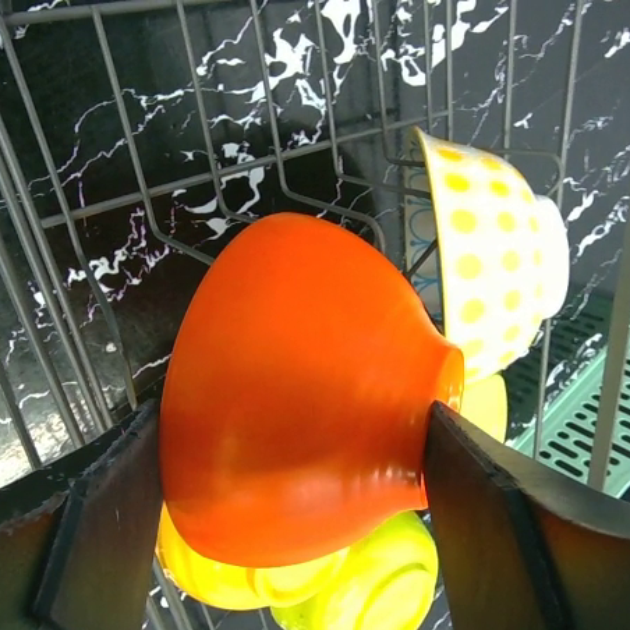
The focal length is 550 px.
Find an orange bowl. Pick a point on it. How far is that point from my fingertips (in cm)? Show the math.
Where the fingertips would meet: pixel (295, 411), depth ≈ 14.9 cm
Orange bowl: pixel (311, 363), depth ≈ 13.5 cm
Forward = object depth − fingertip depth = 13.5 − 14.9 = -1.4 cm
Right of the fingertips ≈ 0.4 cm
Down from the fingertips ≈ -1.4 cm
Total distance = √(forward² + right² + down²) = √((-1.4)² + 0.4² + (-1.4)²) = 2.0 cm
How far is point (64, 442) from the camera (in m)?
0.248
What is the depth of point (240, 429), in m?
0.133
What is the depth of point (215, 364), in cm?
13.4
